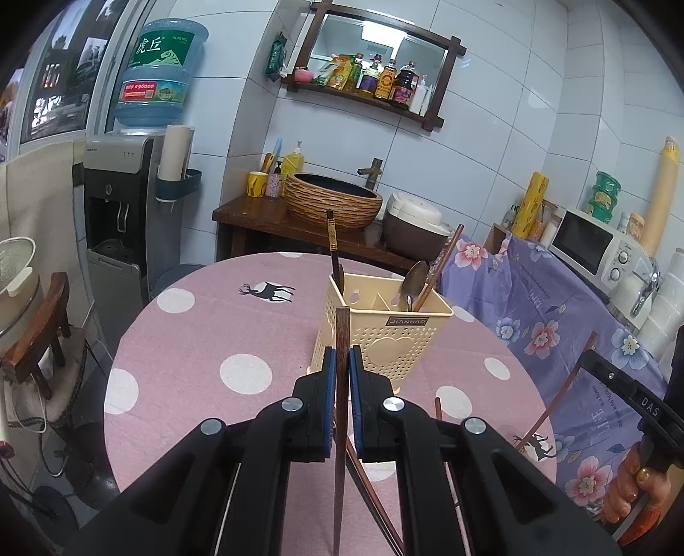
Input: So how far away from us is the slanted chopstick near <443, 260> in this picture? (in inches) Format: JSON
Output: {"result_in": 13.0}
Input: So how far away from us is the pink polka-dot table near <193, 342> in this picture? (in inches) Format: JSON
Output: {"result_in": 13.0}
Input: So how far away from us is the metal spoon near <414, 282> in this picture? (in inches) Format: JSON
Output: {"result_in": 12.8}
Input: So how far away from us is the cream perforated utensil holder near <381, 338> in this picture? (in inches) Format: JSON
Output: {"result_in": 10.8}
